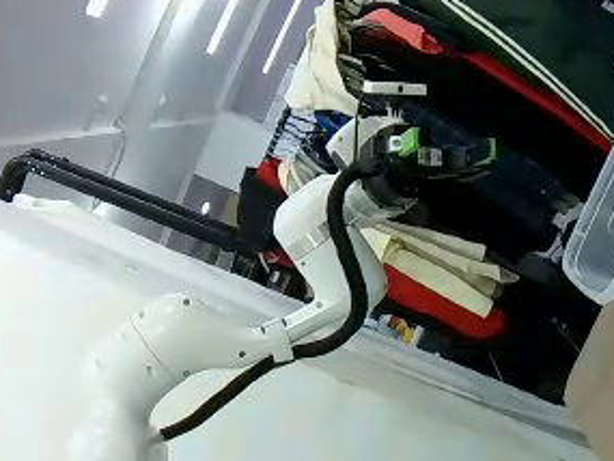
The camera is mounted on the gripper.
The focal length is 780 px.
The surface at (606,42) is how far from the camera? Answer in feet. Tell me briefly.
Around 6.2 feet.
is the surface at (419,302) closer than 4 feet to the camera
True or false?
false
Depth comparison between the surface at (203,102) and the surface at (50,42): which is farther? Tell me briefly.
The surface at (203,102), I'd say.
